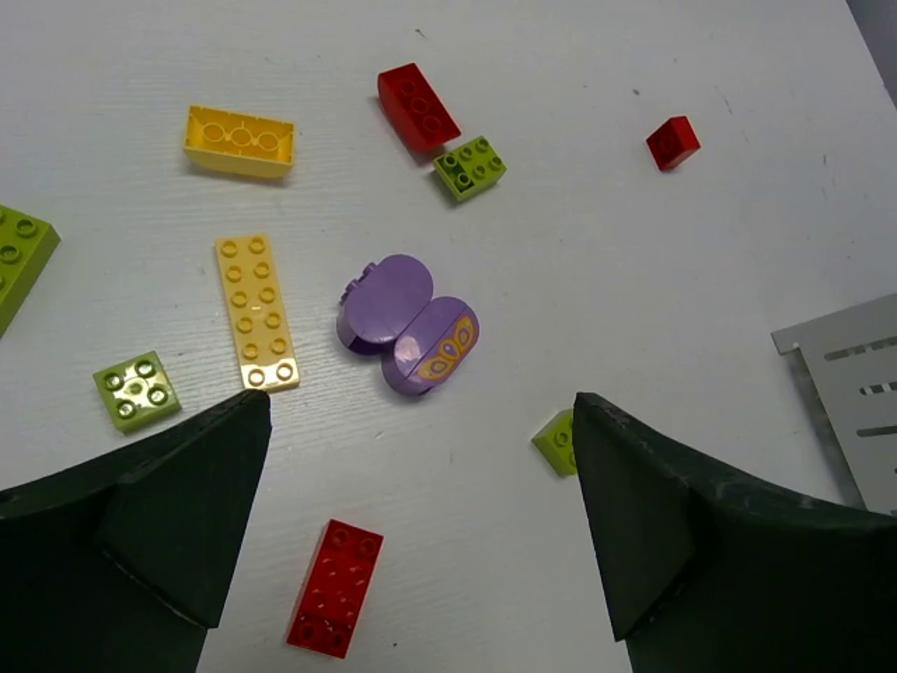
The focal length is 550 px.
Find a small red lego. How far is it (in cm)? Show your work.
Pixel: (341, 574)
Edges: (307, 580), (363, 599)
Span in pixels = √((363 − 307)² + (599 − 580)²) = 59 px
Actual span ≈ 3.1 cm
Distance from the camera = focal length × actual span / span in pixels = 550 × 3.1 / 59 = 28.9 cm
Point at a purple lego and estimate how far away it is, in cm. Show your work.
Pixel: (425, 337)
Edges: (357, 281), (454, 367)
Span in pixels = √((454 − 357)² + (367 − 281)²) = 130 px
Actual span ≈ 7.8 cm
Distance from the camera = focal length × actual span / span in pixels = 550 × 7.8 / 130 = 33.0 cm
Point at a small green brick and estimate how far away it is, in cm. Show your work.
Pixel: (468, 168)
Edges: (459, 147), (482, 190)
Span in pixels = √((482 − 459)² + (190 − 147)²) = 49 px
Actual span ≈ 3.4 cm
Distance from the camera = focal length × actual span / span in pixels = 550 × 3.4 / 49 = 38.2 cm
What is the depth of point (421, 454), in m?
0.343
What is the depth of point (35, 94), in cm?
32.4
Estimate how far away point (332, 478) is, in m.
0.322
